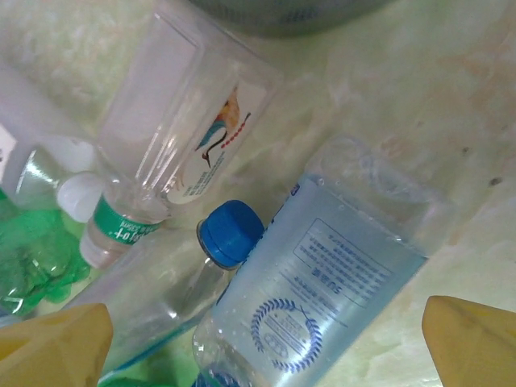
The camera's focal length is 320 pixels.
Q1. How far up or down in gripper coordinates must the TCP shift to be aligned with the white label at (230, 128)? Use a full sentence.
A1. In the gripper's own frame, the vertical correction needed to align with the white label at (230, 128) is 3.5 centimeters up.

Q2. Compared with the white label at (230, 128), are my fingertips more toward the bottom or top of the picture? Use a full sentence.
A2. The fingertips are closer to the bottom edge than the white label at (230, 128).

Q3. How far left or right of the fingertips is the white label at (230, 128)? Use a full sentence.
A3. I need to move sideways to line up with the white label at (230, 128), and the move is 1.7 centimeters to the left.

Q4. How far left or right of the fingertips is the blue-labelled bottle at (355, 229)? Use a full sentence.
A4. I need to move sideways to line up with the blue-labelled bottle at (355, 229), and the move is 3.3 centimeters to the right.

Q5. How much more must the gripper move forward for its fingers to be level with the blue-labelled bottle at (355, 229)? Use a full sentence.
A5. Only counting the approach direction, the blue-labelled bottle at (355, 229) is forward of the fingertip plane by 3.0 centimeters.

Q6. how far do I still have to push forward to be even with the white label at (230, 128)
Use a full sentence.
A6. Ignoring sideways offset, the white label at (230, 128) is ahead of the fingertips along the approach axis by 9.1 centimeters.

